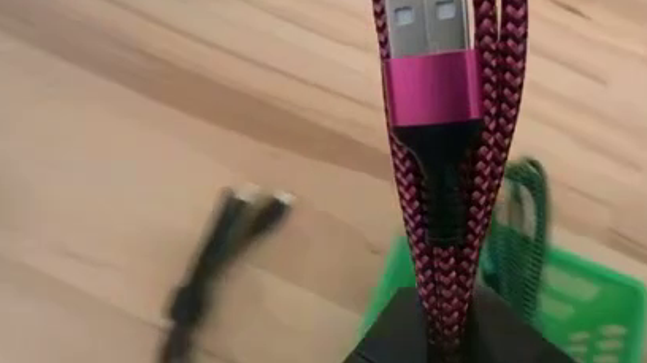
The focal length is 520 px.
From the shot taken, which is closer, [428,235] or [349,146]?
[428,235]

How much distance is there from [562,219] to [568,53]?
0.406 ft

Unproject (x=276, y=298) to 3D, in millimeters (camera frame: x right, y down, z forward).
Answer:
(-23, 61, 266)

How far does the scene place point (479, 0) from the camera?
8.1 cm

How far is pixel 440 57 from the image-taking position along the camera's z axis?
0.260 feet

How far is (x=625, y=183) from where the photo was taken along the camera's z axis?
295mm

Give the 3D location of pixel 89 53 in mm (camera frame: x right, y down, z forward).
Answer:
(-138, -76, 333)

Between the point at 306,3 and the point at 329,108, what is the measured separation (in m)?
0.08

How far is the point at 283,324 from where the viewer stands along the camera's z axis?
0.857 ft

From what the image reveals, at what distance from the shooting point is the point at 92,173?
298 mm

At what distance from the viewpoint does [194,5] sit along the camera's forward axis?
350 mm

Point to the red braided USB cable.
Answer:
(435, 121)

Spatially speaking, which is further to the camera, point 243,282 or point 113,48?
point 113,48

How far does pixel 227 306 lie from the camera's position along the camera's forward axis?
0.27 m

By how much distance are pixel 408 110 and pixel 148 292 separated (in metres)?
0.22

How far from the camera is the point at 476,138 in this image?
3.22 inches

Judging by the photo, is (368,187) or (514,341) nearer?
(514,341)

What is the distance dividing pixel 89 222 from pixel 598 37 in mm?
340
